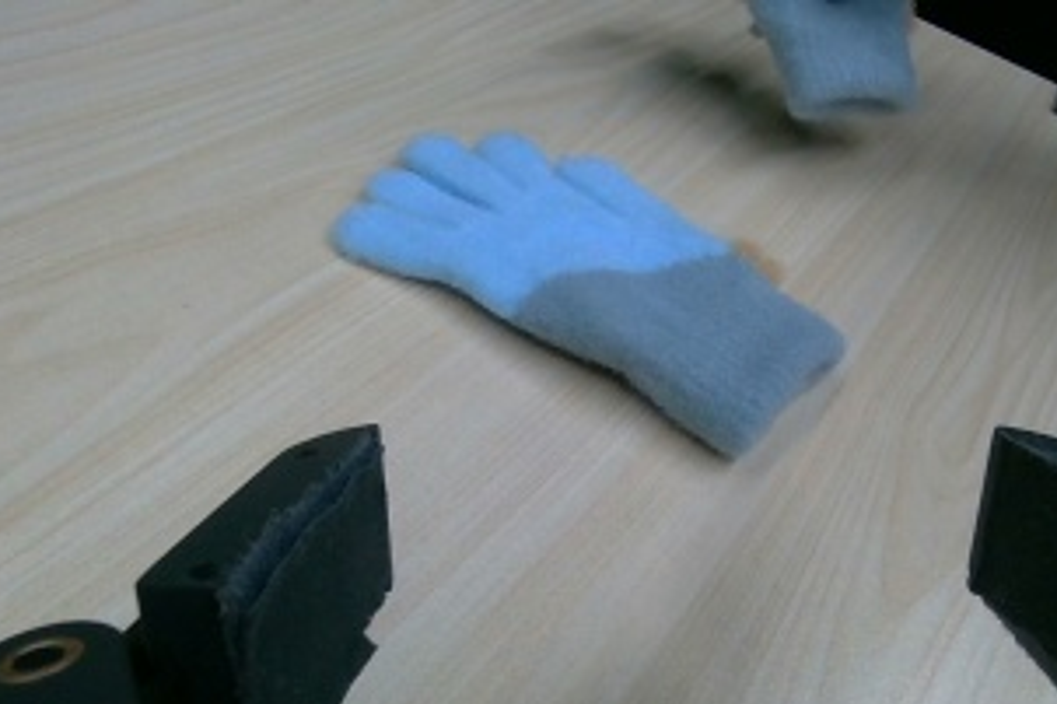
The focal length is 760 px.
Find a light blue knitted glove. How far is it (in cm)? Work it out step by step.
Location: (540, 236)
Opposite edges: (397, 168), (810, 384)
Size in pixels = sqrt((810 - 397)**2 + (384 - 168)**2) = 466 px
True size ~ 13.1 cm
Distance = focal length * true size / size in pixels = 760 * 13.1 / 466 = 21.4 cm
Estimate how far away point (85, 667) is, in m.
0.06
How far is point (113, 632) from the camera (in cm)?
6.5
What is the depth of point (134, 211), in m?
0.19
